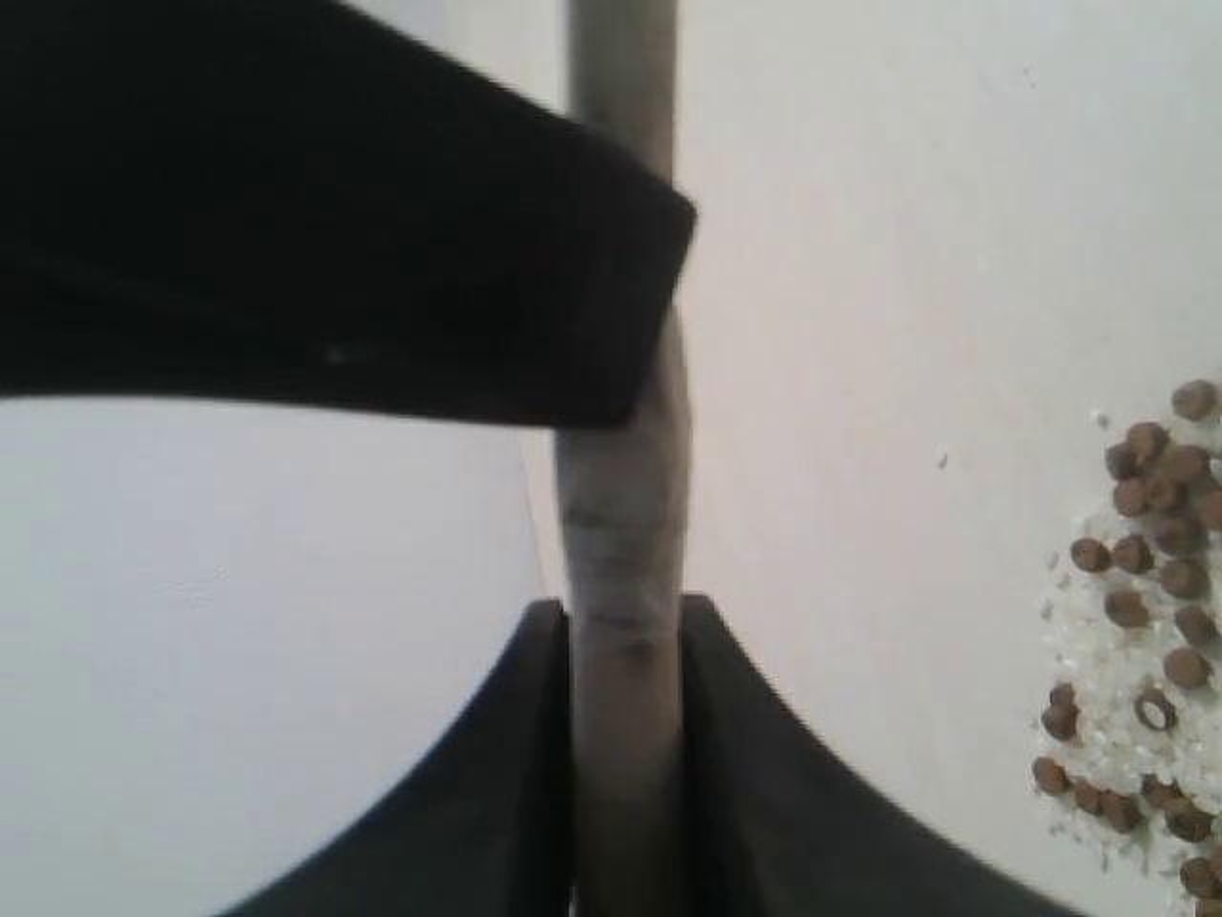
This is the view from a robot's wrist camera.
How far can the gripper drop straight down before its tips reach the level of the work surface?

12 cm

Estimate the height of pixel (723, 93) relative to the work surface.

0 cm

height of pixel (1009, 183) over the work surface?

0 cm

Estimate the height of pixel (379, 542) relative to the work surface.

9 cm

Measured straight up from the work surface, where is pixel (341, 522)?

11 cm

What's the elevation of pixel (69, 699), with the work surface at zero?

22 cm

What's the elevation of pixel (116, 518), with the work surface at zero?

21 cm

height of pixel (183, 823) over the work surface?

18 cm

